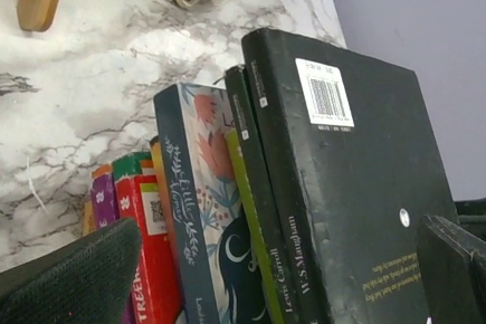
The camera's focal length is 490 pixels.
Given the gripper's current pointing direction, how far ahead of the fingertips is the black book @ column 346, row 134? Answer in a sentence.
In the gripper's forward direction, the gap from the tips to the black book @ column 346, row 134 measures 80 millimeters.
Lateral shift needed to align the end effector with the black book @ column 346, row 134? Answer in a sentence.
Laterally, the black book @ column 346, row 134 lies away from the gripper tips by 30 millimeters to the right.
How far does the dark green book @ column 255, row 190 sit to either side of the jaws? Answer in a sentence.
For the fingers to line up with the dark green book @ column 255, row 190, the hand should shift 13 millimeters to the left.
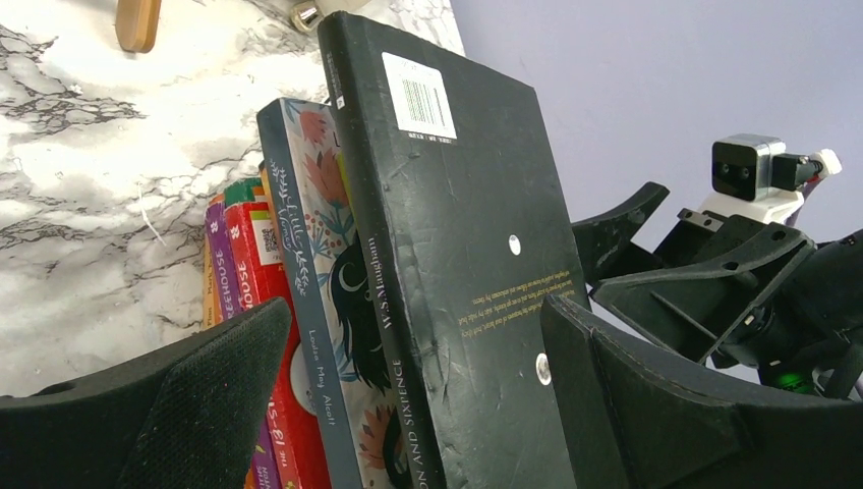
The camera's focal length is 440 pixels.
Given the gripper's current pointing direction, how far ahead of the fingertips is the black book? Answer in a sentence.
In the gripper's forward direction, the gap from the tips to the black book measures 50 millimeters.
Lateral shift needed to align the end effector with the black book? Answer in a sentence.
Laterally, the black book lies away from the gripper tips by 18 millimeters to the right.
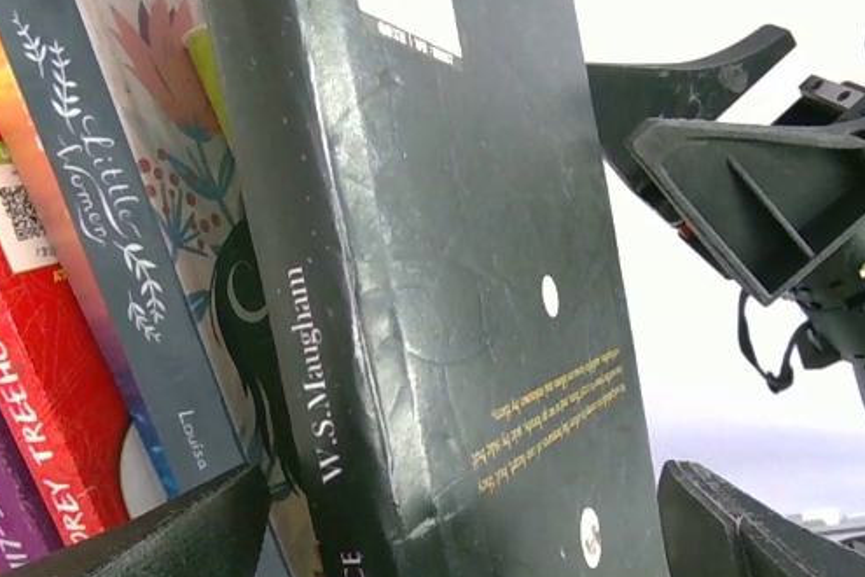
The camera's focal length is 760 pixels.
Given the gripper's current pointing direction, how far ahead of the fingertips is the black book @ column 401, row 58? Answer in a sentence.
In the gripper's forward direction, the gap from the tips to the black book @ column 401, row 58 measures 45 millimeters.
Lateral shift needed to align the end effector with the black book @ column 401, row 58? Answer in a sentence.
Laterally, the black book @ column 401, row 58 lies away from the gripper tips by 9 millimeters to the left.
